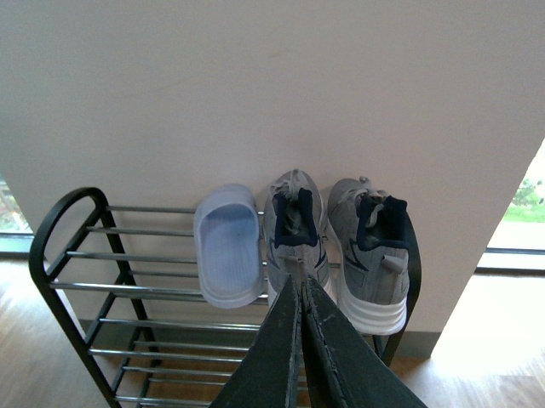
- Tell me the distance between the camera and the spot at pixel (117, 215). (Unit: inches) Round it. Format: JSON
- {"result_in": 24}
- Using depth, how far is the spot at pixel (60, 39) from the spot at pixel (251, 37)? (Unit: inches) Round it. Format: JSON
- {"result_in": 10}
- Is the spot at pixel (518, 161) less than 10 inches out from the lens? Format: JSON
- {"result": false}
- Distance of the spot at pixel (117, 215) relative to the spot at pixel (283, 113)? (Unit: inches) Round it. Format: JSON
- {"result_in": 14}
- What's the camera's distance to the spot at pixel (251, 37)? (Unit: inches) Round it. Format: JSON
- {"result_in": 17}
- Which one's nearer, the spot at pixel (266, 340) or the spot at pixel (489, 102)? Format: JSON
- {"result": "spot at pixel (266, 340)"}
